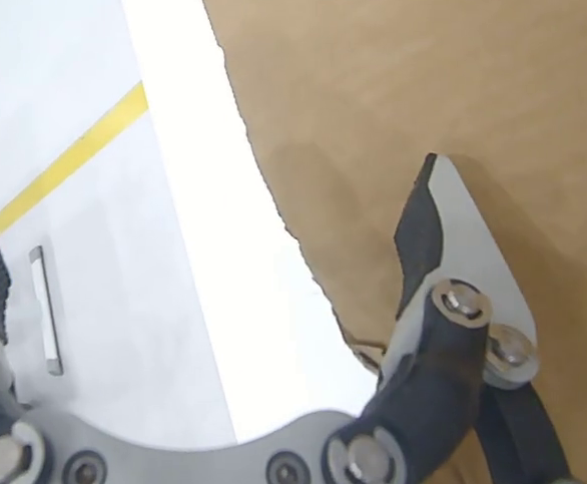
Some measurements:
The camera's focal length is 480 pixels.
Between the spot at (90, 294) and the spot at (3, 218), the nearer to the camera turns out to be the spot at (90, 294).
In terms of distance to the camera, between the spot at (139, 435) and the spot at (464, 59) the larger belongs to the spot at (139, 435).
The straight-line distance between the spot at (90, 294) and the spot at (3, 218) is seventy-seven centimetres.
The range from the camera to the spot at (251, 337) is thirty-nine centimetres.
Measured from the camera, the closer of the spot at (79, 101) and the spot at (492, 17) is the spot at (492, 17).
